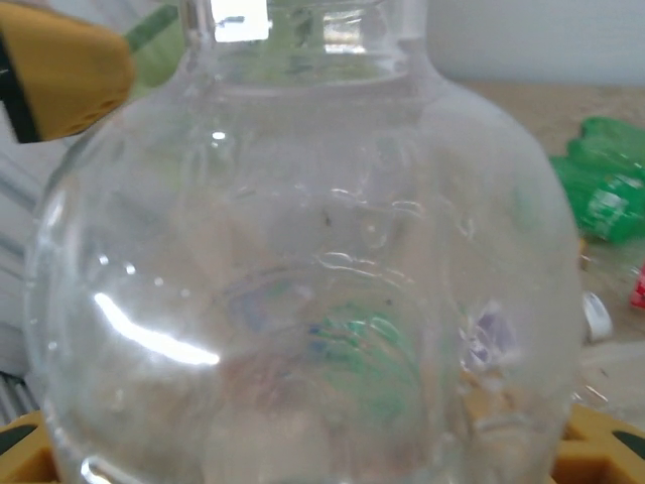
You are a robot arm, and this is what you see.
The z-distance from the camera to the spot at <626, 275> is 33.0 centimetres.
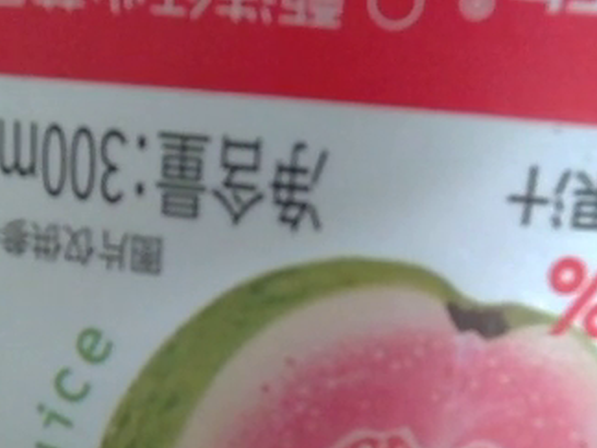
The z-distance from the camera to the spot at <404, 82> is 4.4 centimetres.
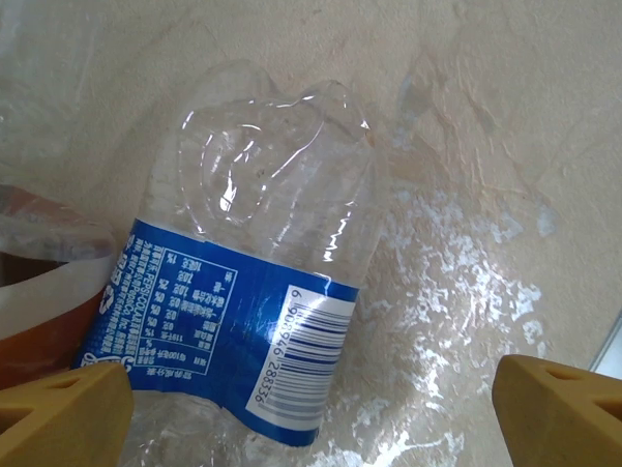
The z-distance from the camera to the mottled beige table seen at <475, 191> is 14.6 centimetres.
